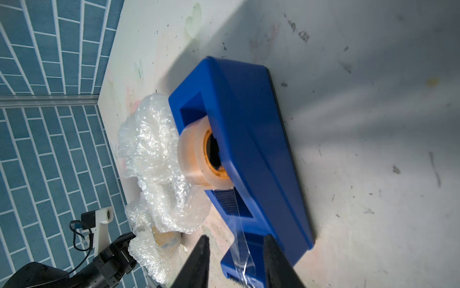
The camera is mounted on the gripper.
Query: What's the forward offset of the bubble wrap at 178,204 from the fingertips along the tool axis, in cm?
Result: 6.5
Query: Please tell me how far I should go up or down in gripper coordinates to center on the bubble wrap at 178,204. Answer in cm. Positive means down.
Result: 3.9
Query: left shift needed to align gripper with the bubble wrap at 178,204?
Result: Yep
